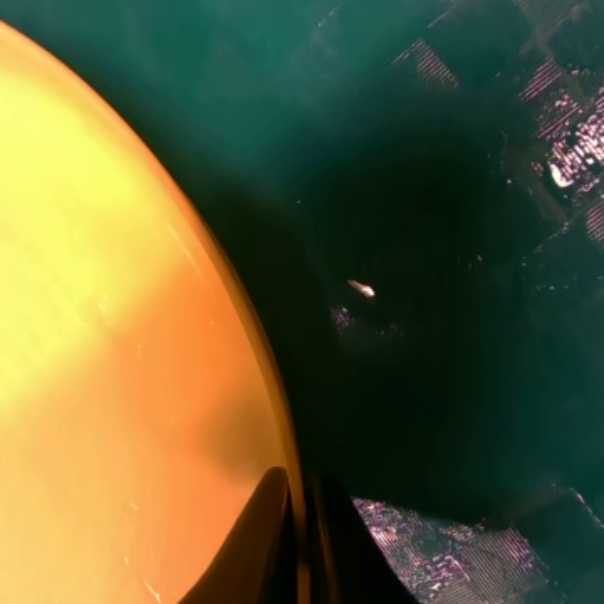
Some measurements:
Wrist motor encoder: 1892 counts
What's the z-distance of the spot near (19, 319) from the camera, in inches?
4.5
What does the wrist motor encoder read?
1892 counts
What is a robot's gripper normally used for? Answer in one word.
Grasping
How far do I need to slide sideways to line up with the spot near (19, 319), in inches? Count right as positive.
-2.3
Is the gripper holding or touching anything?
The dark fingertips at the bottom seem to be at the rim of a large, curved orange-yellow object.
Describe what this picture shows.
A large, smooth orange-yellow object with a curved edge fills the left side, with dark pointed gripper tips at the bottom and a shiny dark teal surface with pinkish glare on the right.
